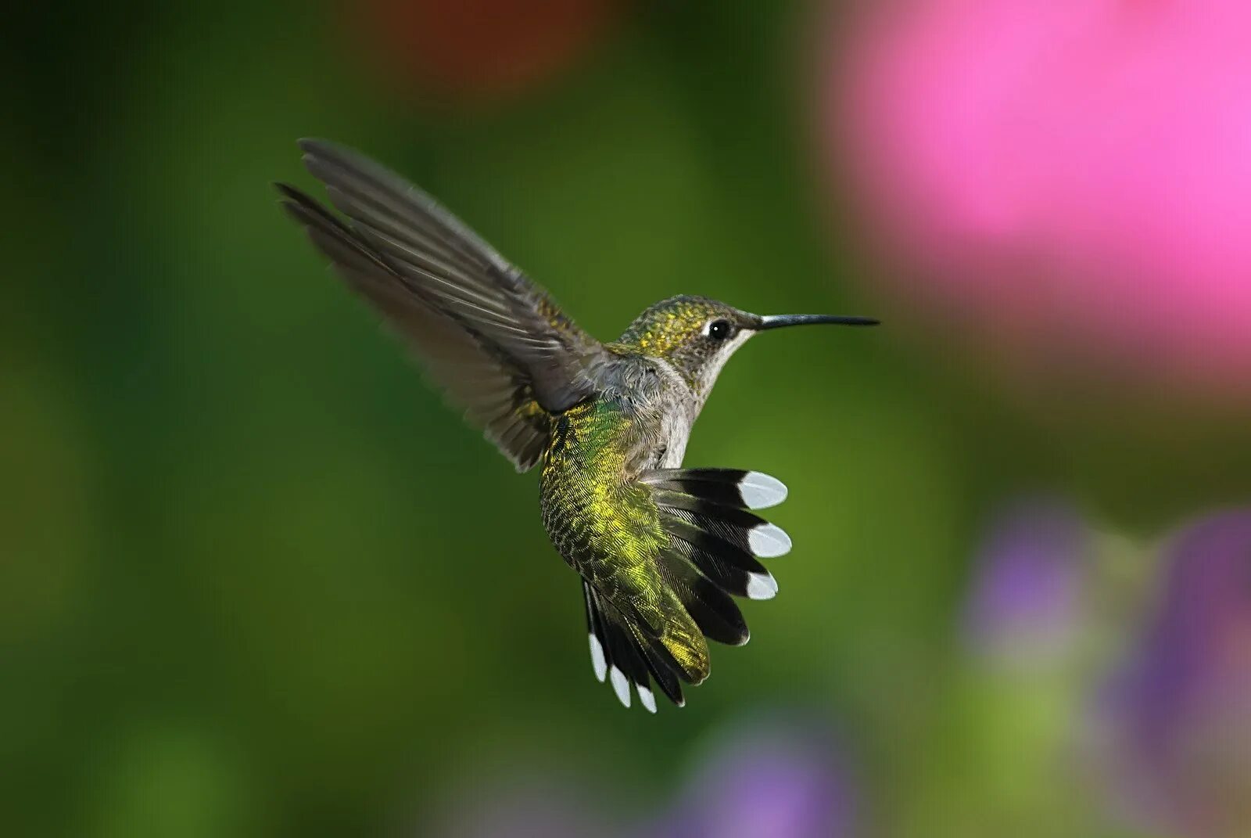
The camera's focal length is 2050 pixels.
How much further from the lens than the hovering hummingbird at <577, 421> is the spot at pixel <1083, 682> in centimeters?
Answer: 6.8
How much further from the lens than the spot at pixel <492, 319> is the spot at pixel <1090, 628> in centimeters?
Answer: 8.3
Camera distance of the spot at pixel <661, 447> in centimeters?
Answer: 23.1
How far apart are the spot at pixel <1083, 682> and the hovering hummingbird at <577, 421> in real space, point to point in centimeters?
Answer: 10.8
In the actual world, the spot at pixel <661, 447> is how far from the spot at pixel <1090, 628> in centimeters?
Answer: 10.8
